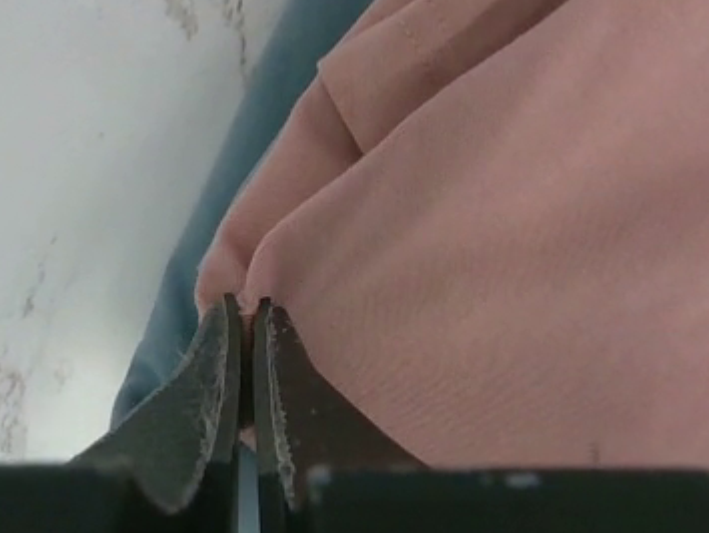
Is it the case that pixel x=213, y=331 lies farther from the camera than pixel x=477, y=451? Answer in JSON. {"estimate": false}
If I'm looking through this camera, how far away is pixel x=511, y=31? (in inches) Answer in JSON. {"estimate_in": 6.1}
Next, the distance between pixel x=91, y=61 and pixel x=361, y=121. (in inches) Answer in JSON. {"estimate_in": 2.5}
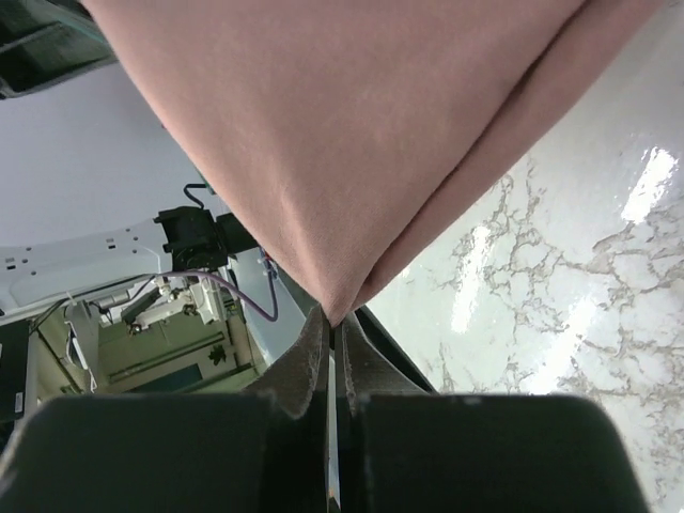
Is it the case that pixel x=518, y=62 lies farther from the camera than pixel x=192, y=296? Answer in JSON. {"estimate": false}
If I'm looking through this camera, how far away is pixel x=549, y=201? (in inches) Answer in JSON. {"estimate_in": 7.4}
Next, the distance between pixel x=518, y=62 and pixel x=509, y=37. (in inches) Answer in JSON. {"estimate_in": 0.3}
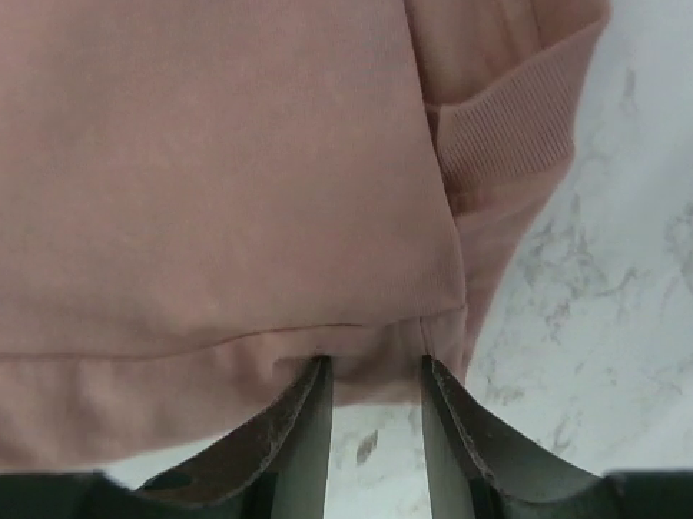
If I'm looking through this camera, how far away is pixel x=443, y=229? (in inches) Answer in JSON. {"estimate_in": 5.5}
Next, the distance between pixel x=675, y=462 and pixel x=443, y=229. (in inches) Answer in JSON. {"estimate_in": 6.2}
